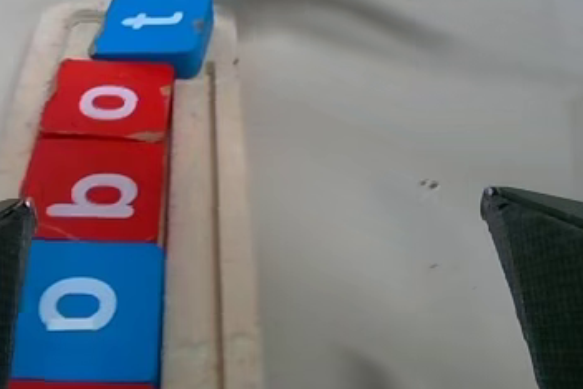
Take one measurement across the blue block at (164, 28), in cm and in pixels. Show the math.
Real span ≈ 3.1 cm
Endpoints: (107, 16), (209, 38)
Span in the image = √((209 - 107)² + (38 - 16)²) = 104 px
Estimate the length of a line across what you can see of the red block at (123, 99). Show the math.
Real span ≈ 3.0 cm
Endpoints: (52, 95), (169, 103)
Span in the image = √((169 - 52)² + (103 - 95)²) = 117 px
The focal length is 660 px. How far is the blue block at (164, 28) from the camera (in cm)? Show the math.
Distance = focal length · real span / span in the image = 660 · 3.1 / 104 = 19.7 cm
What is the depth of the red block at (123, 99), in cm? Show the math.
Distance = focal length · real span / span in the image = 660 · 3.0 / 117 = 16.9 cm
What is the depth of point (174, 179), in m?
0.156
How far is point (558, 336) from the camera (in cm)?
8.2
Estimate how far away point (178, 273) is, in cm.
13.9
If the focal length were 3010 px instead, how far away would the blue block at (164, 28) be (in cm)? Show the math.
Distance = focal length · real span / span in the image = 3010 · 3.1 / 104 = 89.7 cm
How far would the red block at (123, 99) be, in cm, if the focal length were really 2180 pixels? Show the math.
Distance = focal length · real span / span in the image = 2180 · 3.0 / 117 = 55.9 cm
